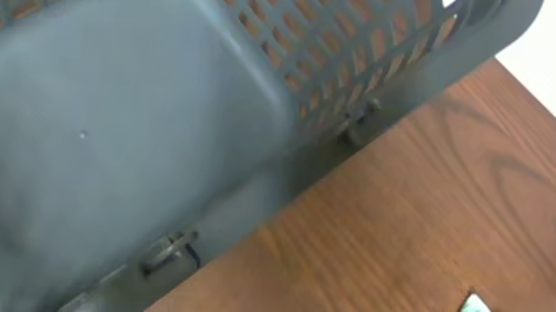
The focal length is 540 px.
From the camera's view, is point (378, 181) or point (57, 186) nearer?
point (57, 186)

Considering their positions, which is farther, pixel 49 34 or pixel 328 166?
pixel 49 34

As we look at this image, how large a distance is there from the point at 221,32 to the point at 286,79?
0.269 feet

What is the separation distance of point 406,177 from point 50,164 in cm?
35.5

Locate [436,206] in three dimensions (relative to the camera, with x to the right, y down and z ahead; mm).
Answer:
(159, 53, 589)

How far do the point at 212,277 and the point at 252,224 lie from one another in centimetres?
28.2

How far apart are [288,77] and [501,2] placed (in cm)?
25.7

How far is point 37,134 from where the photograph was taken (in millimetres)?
467

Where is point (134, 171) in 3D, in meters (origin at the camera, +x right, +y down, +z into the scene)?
(-0.132, 0.013, 0.485)

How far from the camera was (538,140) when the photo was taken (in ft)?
2.150

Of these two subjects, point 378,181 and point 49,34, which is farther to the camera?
point 378,181

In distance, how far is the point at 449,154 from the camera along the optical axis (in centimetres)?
61.5

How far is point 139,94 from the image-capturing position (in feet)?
1.677

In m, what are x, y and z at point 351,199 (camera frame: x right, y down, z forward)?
(0.070, 0.044, 0.561)

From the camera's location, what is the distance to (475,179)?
614 mm

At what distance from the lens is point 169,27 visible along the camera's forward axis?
54.4cm

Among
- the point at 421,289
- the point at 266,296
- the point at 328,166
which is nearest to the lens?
the point at 328,166

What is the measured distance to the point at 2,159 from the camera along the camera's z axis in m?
0.449

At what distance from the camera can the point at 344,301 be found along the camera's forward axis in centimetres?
52.3

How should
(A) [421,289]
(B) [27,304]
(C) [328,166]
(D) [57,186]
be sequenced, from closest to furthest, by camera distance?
(C) [328,166]
(B) [27,304]
(D) [57,186]
(A) [421,289]

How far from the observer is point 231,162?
51.7 cm

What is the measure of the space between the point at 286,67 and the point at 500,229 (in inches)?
11.01

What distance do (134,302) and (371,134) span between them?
0.424 feet
